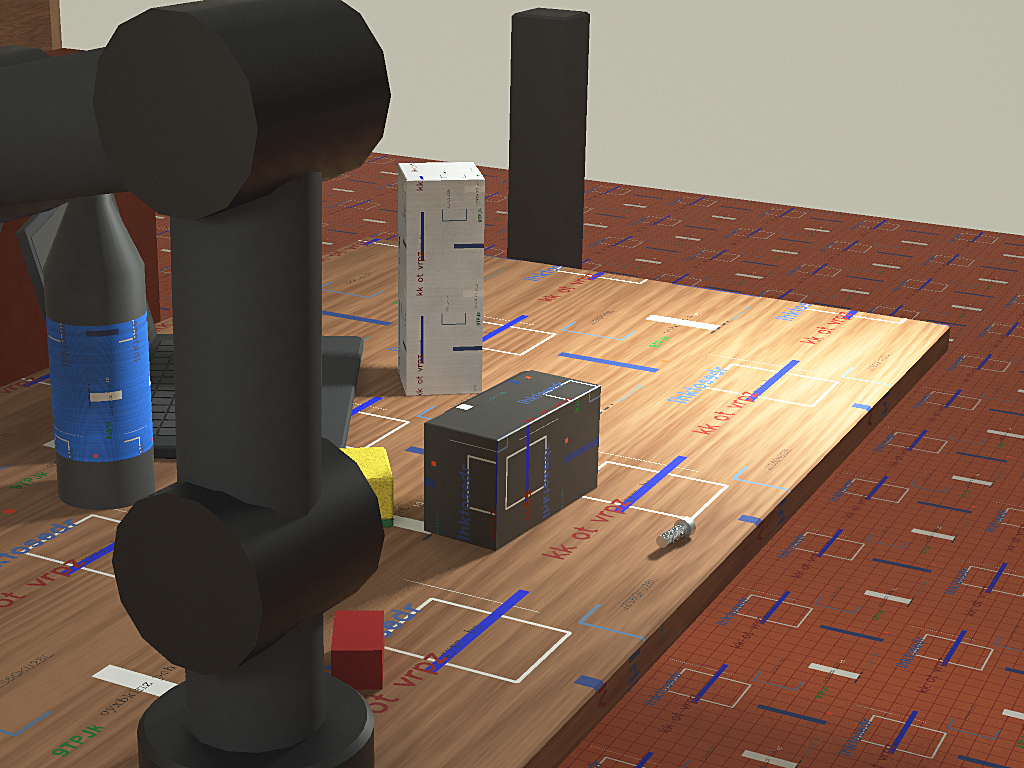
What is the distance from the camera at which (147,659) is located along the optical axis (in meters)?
1.17

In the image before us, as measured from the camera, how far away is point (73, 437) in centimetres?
138.8

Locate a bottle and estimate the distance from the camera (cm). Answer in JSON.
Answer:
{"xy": [98, 359], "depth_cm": 136.5}

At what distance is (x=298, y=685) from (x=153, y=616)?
0.09 metres

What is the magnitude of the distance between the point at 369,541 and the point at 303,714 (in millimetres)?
103

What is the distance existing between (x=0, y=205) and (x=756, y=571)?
234.2cm

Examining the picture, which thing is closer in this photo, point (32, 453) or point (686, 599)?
point (686, 599)

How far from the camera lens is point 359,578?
40.06 inches

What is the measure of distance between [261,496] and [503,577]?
381 mm

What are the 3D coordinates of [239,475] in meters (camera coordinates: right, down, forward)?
(-0.143, 0.048, 0.945)

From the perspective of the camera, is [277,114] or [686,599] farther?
[686,599]

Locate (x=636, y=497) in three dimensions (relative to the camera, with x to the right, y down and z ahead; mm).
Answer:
(100, 91, 1449)

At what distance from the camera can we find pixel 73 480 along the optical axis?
1.40 metres

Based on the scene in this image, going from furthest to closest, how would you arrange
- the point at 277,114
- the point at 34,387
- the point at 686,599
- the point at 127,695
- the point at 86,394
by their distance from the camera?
the point at 34,387
the point at 86,394
the point at 686,599
the point at 127,695
the point at 277,114

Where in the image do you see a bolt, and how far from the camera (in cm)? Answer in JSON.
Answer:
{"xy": [677, 532], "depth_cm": 135.9}

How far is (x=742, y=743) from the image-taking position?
2660mm

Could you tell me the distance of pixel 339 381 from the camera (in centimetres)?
166.8

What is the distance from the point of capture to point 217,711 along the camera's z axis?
99.6cm

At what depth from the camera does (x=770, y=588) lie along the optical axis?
316.3cm
